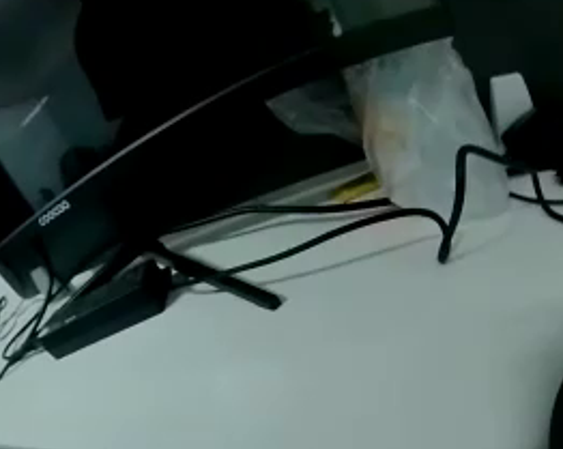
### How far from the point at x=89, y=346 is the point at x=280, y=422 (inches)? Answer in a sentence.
The 3D distance between the point at x=280, y=422 and the point at x=89, y=346 comes to 7.9 in.

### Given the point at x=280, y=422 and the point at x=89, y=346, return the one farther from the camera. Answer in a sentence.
Of the point at x=280, y=422 and the point at x=89, y=346, the one with the larger depth is the point at x=89, y=346.

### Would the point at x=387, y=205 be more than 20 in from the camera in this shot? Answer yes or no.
No

